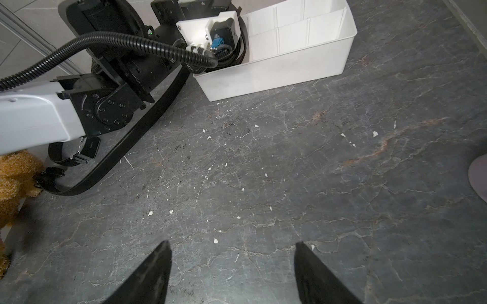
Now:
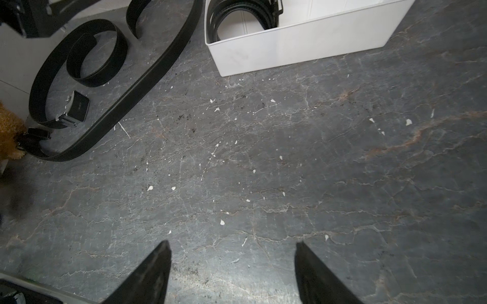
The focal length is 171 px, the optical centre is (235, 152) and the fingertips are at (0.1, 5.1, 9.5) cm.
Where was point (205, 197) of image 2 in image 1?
[199, 218]
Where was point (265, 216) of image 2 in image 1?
[255, 231]
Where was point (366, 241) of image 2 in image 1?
[350, 247]
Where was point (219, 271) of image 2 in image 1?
[214, 291]
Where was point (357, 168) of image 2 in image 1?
[334, 179]
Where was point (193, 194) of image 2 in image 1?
[189, 216]
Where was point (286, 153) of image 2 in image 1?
[270, 170]
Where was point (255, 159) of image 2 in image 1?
[244, 178]
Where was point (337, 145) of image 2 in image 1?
[315, 160]
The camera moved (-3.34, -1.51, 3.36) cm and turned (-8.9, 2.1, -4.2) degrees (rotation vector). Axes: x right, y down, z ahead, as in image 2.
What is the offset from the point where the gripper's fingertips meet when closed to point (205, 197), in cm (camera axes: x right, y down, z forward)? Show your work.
Match in image 1: (199, 218)
Lens distortion: small
Corrected for the turn = (199, 218) rotated by (8.9, -2.1, 4.2) degrees = (191, 187)
Shift in x = 191 - 205 = -14 px
Pixels from centre = 191 - 235 = -44 px
Depth = (focal length * move right - pixels from centre * move ahead) / shift = (171 * (-3.34) - (-44) * 3.36) / (-14) = (-571.14 - (-147.84)) / (-14) = -423.3 / (-14) = 30.2 cm
Right of the camera ~ -5.4 cm
Down from the camera ~ 7.5 cm
From the fingertips = (right, down, depth) - fingertips = (-5.4, 7.5, 30.2) - (0.1, 5.1, 9.5) = (-5.5, 2.4, 20.7) cm
Would closing now pinch that exact spot? no
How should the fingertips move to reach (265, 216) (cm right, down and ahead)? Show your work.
Match in image 1: (255, 231)
Lens distortion: small
Corrected for the turn = (255, 231) rotated by (8.9, -2.1, 4.2) degrees = (243, 201)
Shift in x = 243 - 265 = -22 px
Pixels from centre = 243 - 235 = 8 px
Depth = (focal length * move right - pixels from centre * move ahead) / shift = (171 * (-3.34) - 8 * 3.36) / (-22) = (-571.14 - 26.88) / (-22) = -598.02 / (-22) = 27.2 cm
Right of the camera ~ 4.8 cm
Down from the camera ~ 9.6 cm
From the fingertips = (right, down, depth) - fingertips = (4.8, 9.6, 27.2) - (0.1, 5.1, 9.5) = (4.7, 4.5, 17.7) cm
Would closing now pinch that exact spot? no
